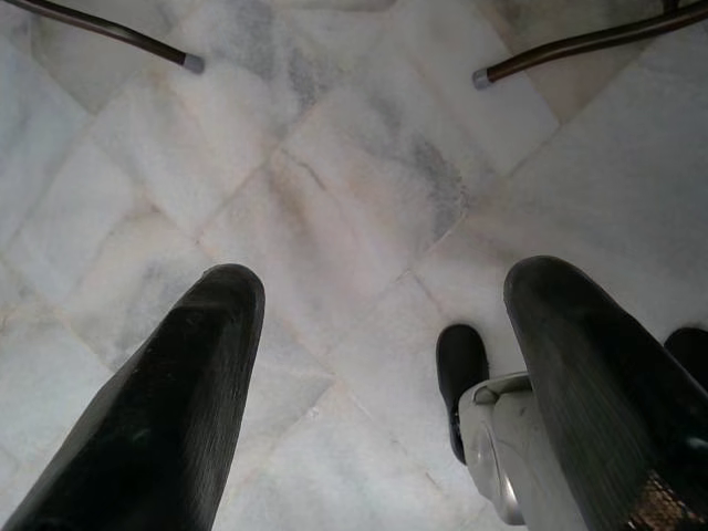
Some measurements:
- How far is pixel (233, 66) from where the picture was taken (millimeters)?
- 719 millimeters
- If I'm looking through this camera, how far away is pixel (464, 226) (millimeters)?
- 655 millimeters
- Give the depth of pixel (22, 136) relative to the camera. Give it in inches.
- 30.1 inches
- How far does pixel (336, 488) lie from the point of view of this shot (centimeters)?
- 65.7 centimeters
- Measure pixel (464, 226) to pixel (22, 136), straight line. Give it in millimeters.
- 758 millimeters
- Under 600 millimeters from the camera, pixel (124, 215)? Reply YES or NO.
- NO
